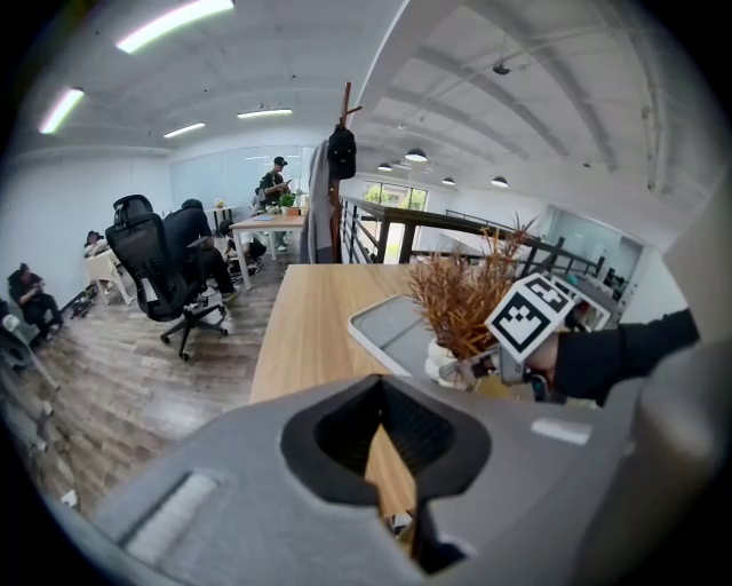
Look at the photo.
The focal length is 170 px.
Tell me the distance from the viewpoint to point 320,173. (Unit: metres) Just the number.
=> 0.785
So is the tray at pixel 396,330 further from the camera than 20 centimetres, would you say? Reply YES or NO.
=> YES.
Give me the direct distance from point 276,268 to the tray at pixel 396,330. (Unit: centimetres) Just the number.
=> 233.2
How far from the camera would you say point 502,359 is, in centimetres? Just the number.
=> 18.3
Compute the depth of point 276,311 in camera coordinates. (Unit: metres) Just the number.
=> 0.423
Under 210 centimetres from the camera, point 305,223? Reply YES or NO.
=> YES.
